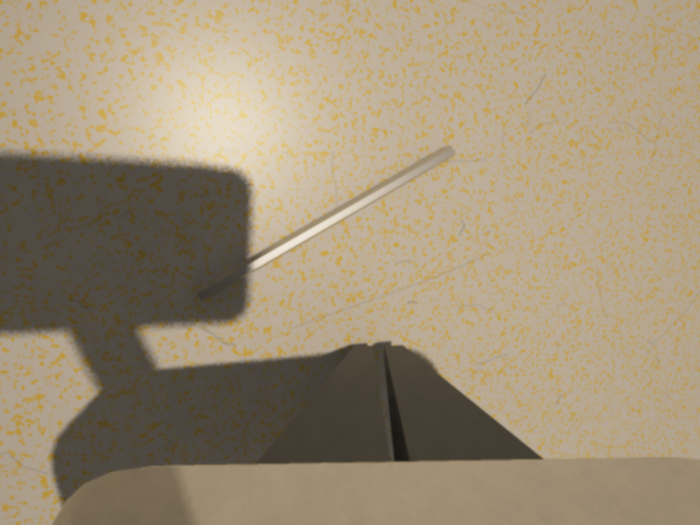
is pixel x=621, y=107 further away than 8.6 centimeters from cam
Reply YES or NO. YES
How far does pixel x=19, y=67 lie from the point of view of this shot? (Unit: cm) 10.1 centimeters
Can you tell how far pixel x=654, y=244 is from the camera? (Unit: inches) 6.9 inches
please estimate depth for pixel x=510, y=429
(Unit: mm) 166 millimeters
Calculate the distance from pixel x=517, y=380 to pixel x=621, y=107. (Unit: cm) 10.1 centimeters
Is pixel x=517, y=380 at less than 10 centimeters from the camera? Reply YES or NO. NO
